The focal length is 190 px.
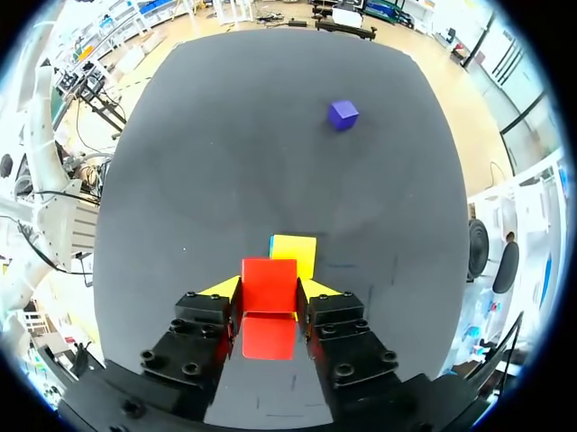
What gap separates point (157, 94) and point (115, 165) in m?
0.170

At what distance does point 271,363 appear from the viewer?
0.613 feet

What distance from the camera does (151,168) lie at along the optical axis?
0.253 metres

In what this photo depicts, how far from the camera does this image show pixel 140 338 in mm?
197

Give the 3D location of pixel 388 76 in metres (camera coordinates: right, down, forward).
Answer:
(0.235, -0.278, 0.271)

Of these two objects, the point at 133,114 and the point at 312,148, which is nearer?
the point at 312,148

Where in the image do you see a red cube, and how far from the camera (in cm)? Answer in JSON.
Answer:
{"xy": [269, 280], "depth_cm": 9.8}

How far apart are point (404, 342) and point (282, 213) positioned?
0.266 meters

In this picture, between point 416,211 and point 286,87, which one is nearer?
point 416,211

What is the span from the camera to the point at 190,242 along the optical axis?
226 mm

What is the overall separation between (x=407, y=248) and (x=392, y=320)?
0.102 m

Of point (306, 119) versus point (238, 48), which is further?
point (238, 48)

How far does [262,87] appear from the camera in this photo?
272mm

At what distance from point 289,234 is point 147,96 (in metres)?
0.416

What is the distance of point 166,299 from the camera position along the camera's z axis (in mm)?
211

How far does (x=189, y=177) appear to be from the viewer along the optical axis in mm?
244

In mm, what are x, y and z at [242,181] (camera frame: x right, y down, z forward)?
(-42, -36, 239)

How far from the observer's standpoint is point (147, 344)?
195 millimetres
